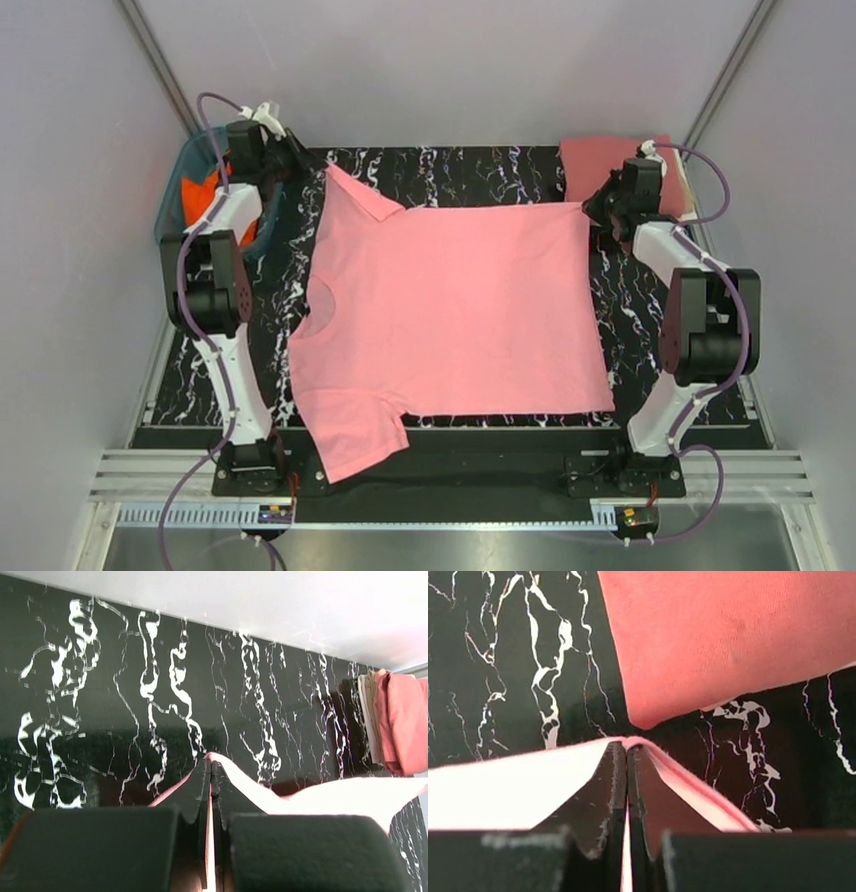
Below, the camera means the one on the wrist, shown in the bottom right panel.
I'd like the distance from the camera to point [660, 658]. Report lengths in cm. 18.5 cm, roughly.
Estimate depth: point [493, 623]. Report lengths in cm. About 33.1 cm.
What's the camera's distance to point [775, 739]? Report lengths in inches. It's about 9.4 in away.
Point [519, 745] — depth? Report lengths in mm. Around 323 mm.
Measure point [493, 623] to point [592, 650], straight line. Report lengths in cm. Approximately 9.4 cm.
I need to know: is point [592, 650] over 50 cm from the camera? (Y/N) N
